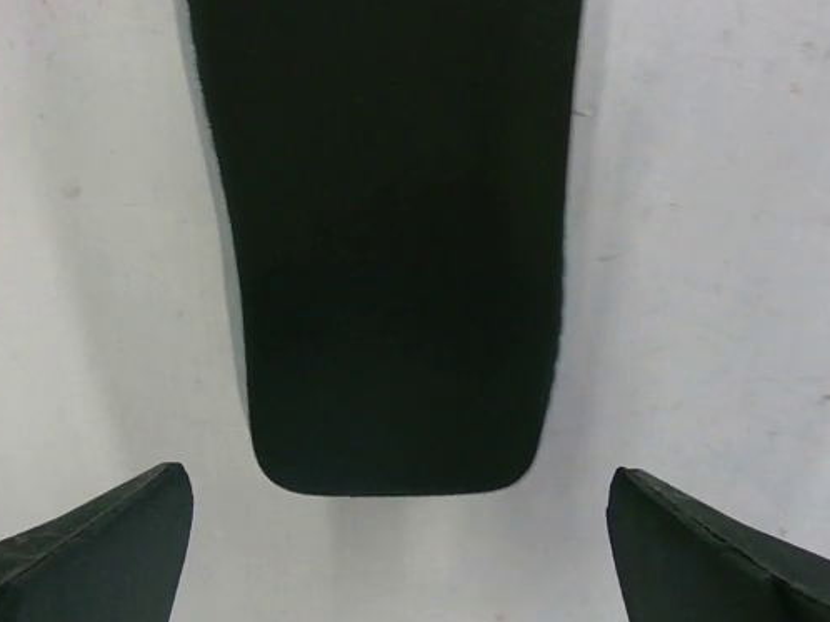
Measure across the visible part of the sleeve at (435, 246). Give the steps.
Physical span ~ 8.7 cm
Edges: (234, 246), (562, 246)
Span in pixels = 562 - 234 = 328 px
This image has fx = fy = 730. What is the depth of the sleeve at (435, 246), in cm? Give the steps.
Depth = focal length * physical span / span in pixels = 730 * 8.7 / 328 = 19.4 cm
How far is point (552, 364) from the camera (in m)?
0.21
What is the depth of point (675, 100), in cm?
17.2
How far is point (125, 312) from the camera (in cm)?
20.9
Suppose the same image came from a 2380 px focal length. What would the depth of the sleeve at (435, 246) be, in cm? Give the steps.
Depth = focal length * physical span / span in pixels = 2380 * 8.7 / 328 = 63.1 cm
